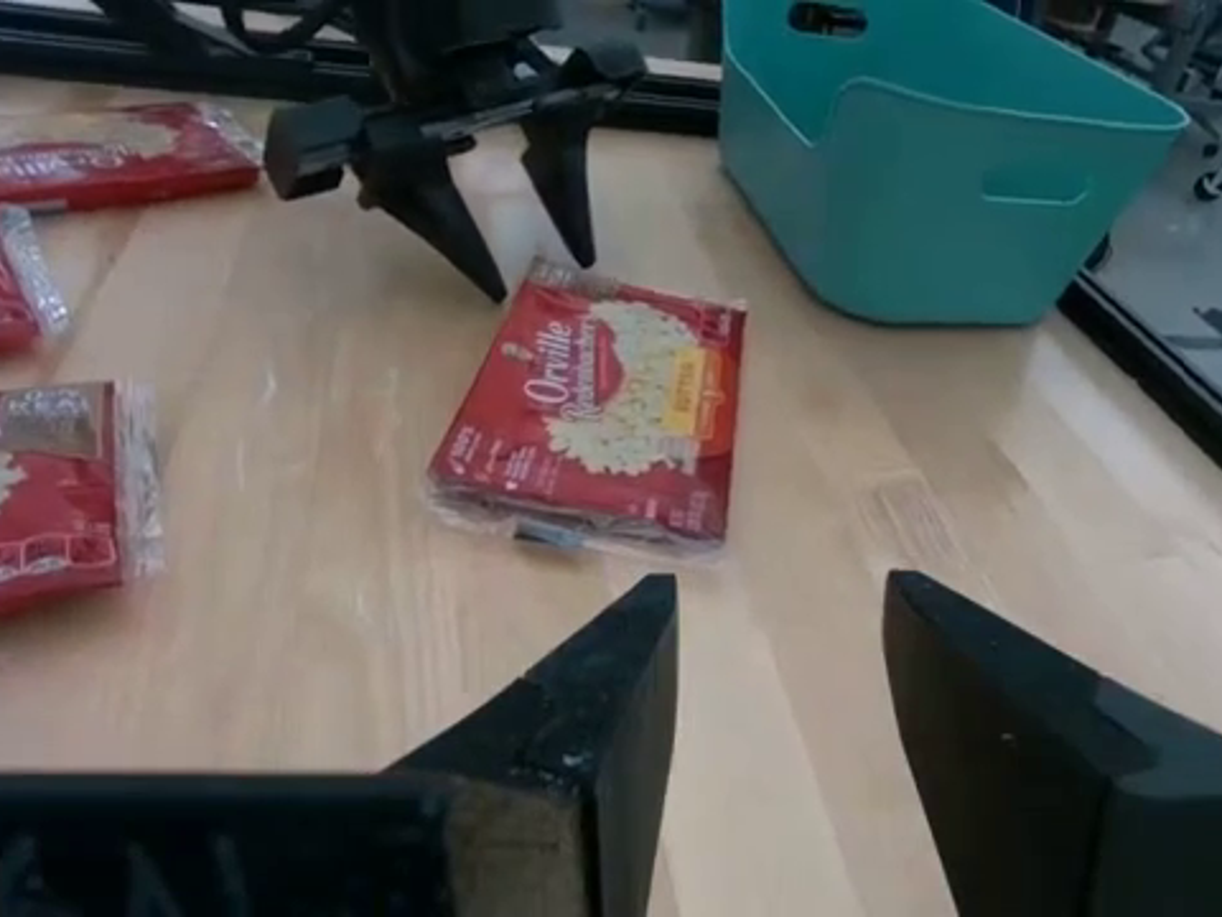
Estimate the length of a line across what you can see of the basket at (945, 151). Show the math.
Real size: about 24.5 cm
Edge pixels: (723, 157), (1158, 166)
Apparent size = sqrt((1158 - 723)^2 + (166 - 157)^2) = 435 px
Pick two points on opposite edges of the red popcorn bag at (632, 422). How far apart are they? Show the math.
Real size: about 10.1 cm
Edge pixels: (472, 385), (730, 445)
Apparent size = sqrt((730 - 472)^2 + (445 - 385)^2) = 265 px
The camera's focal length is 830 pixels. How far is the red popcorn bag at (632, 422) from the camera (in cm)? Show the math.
Distance from the camera = focal length * real size / apparent size = 830 * 10.1 / 265 = 31.6 cm
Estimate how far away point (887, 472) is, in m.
0.34
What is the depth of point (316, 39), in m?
0.55
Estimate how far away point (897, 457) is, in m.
0.35
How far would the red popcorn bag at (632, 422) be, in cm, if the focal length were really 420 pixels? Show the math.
Distance from the camera = focal length * real size / apparent size = 420 * 10.1 / 265 = 16.0 cm
